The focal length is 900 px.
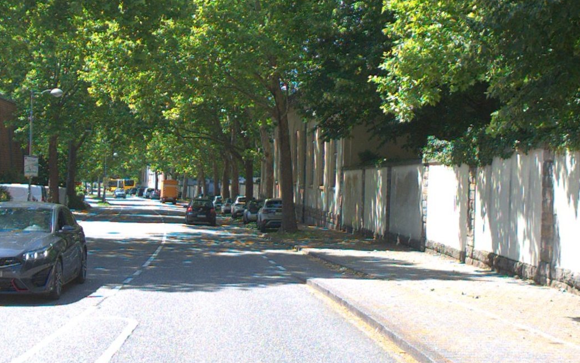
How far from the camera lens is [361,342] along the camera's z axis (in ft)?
32.9

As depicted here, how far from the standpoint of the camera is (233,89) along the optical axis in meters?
36.7

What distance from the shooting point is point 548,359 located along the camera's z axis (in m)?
8.49

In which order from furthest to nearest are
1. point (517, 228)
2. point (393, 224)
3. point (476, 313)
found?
point (393, 224) > point (517, 228) > point (476, 313)

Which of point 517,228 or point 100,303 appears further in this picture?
point 517,228

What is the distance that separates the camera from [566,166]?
1526 cm

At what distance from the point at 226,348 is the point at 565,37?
6.73m

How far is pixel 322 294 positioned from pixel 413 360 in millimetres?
6425

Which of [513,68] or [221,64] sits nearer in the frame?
[513,68]

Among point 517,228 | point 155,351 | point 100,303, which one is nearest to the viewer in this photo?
point 155,351

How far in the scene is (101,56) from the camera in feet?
102

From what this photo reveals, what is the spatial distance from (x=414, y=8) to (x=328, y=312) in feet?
40.2

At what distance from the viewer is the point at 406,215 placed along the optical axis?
2985 cm

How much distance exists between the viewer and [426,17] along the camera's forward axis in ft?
77.5

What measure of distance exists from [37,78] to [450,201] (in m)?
37.0

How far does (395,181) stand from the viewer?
31858mm

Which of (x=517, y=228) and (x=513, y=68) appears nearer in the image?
(x=513, y=68)

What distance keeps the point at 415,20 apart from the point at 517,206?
6.41 metres

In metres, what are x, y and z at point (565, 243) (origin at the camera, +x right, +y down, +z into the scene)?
(4.66, 1.01, 15.64)

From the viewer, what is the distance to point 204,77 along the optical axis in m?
36.5

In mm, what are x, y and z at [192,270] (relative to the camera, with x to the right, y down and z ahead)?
(-2145, 1875, 19771)

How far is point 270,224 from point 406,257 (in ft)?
62.2

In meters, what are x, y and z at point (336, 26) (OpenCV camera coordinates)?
(1.53, -4.89, 30.19)
